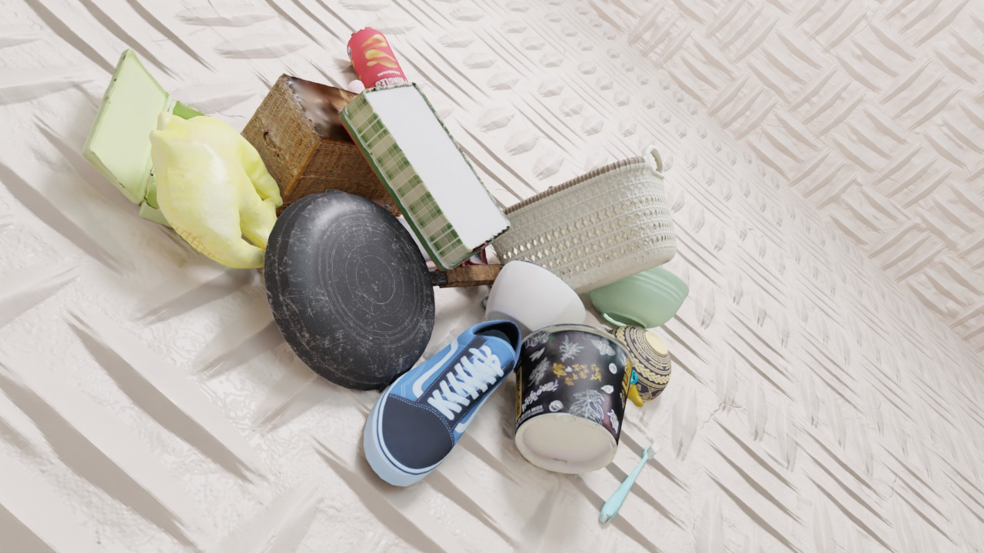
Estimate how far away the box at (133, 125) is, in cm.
70.3
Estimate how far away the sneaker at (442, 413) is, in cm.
68.4
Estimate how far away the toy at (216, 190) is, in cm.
66.1
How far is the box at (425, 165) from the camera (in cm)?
77.0
